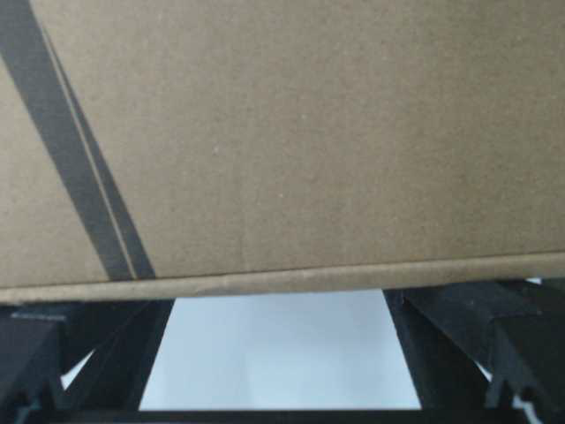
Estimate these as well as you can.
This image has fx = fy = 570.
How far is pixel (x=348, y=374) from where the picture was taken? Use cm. It's roughly 28.6 cm from the lens.
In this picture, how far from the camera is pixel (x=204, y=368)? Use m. Approximately 0.273 m.
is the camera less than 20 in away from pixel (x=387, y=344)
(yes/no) Yes
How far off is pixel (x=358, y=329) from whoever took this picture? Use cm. It's 28.3 cm away.
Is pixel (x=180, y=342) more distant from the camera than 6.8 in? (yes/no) Yes
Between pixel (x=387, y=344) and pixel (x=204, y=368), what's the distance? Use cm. Roughly 9.1 cm.
